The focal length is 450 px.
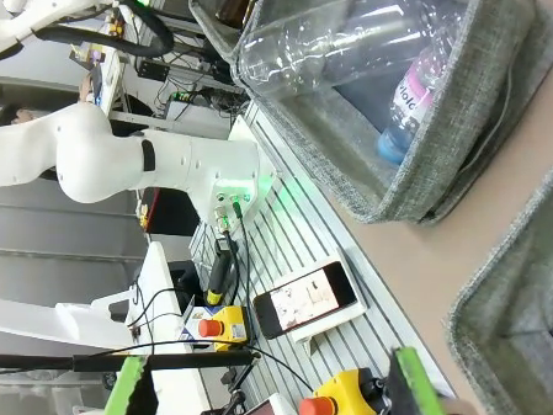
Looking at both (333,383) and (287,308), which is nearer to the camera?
(333,383)

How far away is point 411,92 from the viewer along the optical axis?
329mm

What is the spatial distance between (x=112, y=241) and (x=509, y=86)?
4280mm

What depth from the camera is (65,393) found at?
2652mm

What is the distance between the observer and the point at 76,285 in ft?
11.90

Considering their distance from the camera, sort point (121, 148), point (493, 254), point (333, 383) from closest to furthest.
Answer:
1. point (493, 254)
2. point (333, 383)
3. point (121, 148)

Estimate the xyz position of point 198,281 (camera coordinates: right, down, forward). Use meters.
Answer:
(-0.203, 0.193, 1.139)

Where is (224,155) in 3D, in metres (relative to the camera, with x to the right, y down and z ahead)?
(-0.102, -0.103, 0.868)

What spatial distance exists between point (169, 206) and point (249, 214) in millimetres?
1640

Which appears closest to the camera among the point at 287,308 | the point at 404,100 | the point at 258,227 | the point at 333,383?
the point at 404,100

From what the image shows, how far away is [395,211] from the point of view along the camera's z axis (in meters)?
0.32

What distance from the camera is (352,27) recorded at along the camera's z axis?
0.38 meters

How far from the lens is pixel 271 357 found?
2.519 ft

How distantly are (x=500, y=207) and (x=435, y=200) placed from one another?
0.05m

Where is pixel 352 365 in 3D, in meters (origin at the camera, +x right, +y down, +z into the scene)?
(0.114, 0.231, 0.618)

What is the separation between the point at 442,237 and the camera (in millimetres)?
364

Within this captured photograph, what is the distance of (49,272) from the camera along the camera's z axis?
11.613ft

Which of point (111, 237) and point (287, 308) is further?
point (111, 237)

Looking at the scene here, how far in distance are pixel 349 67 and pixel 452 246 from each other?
198 mm

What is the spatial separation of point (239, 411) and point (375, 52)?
2.230 ft

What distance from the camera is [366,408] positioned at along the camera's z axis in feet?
1.80

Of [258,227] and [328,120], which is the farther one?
[258,227]

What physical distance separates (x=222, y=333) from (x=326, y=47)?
646mm
